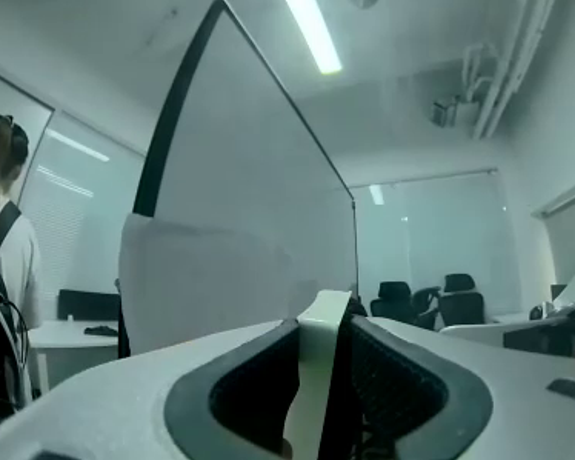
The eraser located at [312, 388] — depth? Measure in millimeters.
104
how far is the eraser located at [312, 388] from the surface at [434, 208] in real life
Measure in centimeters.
276.8
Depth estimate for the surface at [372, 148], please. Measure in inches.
108.9
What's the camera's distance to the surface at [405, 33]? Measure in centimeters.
174.3
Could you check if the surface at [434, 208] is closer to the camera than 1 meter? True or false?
false
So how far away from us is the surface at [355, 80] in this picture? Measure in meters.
2.533
